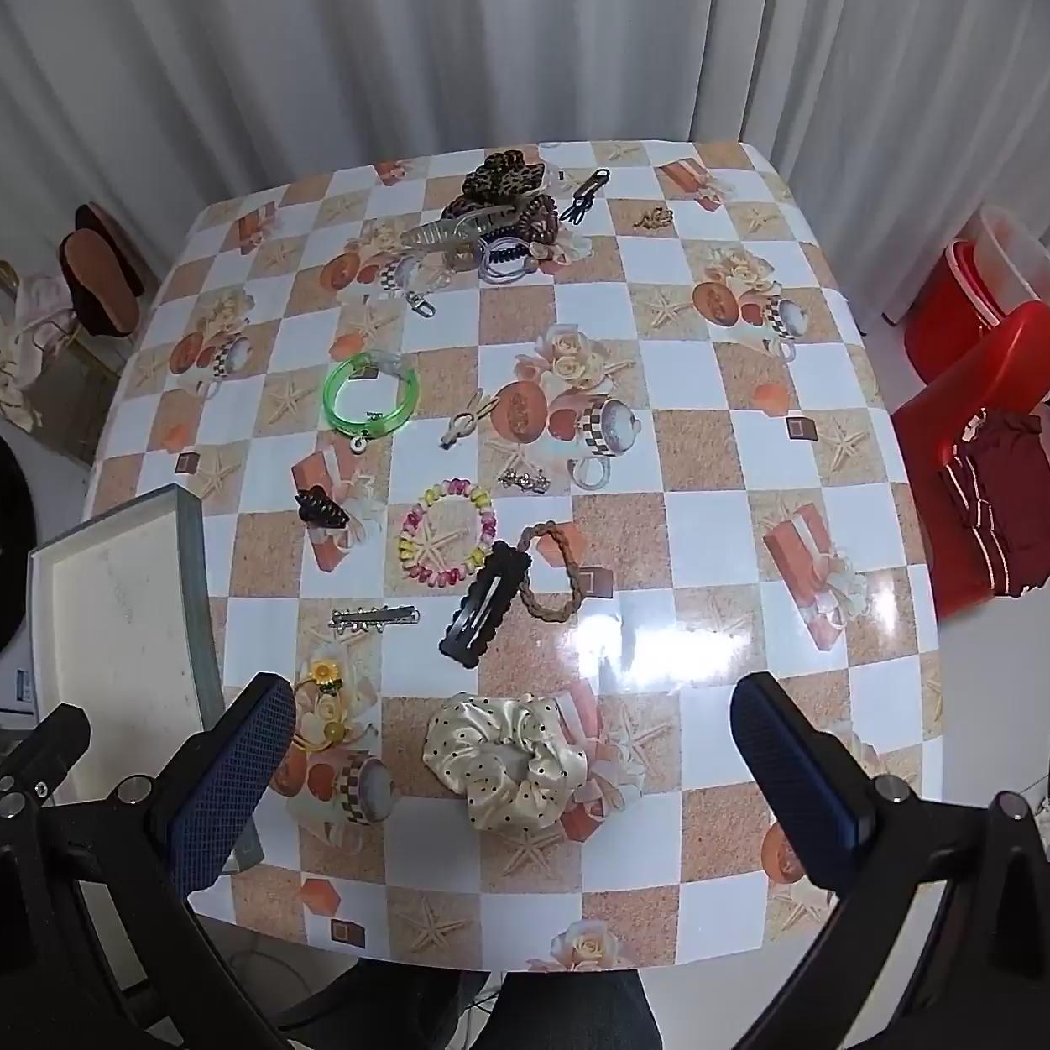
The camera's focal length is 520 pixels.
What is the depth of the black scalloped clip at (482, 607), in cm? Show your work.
True span ≈ 8.1 cm
Endpoints: (455, 659), (515, 548)
Span in the image = √((515 − 455)² + (659 − 548)²) = 126 px
Depth = focal length × true span ÷ span in the image = 520 × 8.1 ÷ 126 = 33.4 cm
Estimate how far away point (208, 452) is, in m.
0.389
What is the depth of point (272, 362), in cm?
41.3
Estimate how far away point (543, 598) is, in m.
0.332
